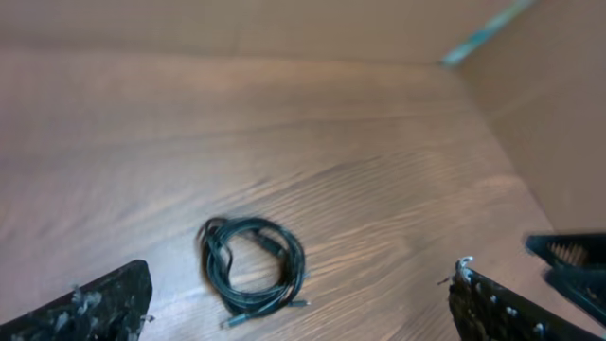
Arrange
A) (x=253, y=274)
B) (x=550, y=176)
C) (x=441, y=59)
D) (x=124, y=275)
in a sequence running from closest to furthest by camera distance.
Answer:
1. (x=124, y=275)
2. (x=253, y=274)
3. (x=550, y=176)
4. (x=441, y=59)

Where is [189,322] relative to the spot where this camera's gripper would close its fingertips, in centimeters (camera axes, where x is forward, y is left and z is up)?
(26.2, 13.2, -14.3)

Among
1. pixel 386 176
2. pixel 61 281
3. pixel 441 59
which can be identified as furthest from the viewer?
pixel 441 59

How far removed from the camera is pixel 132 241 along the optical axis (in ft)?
1.203

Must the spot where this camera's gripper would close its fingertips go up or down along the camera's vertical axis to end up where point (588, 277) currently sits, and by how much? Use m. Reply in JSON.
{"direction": "down", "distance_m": 0.053}

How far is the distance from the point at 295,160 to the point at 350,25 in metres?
0.319

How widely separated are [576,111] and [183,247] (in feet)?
3.082

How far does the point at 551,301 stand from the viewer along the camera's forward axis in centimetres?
68.0

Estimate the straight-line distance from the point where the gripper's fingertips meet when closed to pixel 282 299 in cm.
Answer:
34.0

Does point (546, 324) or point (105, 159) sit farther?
point (105, 159)

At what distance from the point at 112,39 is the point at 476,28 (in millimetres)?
884

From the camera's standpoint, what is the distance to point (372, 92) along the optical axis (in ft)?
2.369

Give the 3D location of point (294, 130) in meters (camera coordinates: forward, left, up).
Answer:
(0.560, 0.018, 0.074)

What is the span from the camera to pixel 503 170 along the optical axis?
2.752ft

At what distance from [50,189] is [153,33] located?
269 mm

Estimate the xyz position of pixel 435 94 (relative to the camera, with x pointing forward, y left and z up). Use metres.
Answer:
(0.853, -0.365, 0.214)

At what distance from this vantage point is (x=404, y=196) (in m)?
0.614

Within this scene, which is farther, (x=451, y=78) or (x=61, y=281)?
(x=451, y=78)

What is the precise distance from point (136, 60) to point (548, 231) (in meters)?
1.026

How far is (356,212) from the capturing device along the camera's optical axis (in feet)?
1.774

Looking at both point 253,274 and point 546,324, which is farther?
point 253,274

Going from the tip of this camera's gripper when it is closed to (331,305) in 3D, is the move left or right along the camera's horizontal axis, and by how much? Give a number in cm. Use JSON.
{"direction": "right", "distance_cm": 4.1}

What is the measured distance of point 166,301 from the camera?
35.5 centimetres

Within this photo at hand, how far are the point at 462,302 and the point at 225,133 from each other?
450mm

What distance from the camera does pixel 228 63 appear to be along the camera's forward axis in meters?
0.561

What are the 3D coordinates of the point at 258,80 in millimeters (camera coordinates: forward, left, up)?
(576, 84, 168)

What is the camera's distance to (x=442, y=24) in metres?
0.761
